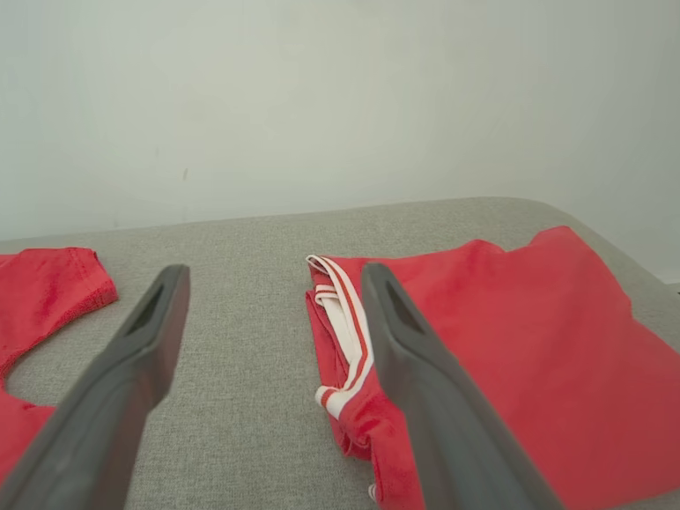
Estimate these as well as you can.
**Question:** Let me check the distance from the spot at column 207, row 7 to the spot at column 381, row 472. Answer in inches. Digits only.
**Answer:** 19.8

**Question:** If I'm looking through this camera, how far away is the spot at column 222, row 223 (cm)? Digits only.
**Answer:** 43.2

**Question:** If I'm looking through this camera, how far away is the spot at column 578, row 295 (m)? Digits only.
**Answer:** 0.281

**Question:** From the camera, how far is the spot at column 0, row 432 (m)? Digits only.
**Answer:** 0.213

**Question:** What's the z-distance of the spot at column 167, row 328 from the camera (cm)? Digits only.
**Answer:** 8.7

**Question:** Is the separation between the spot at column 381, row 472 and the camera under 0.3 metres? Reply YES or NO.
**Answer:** YES

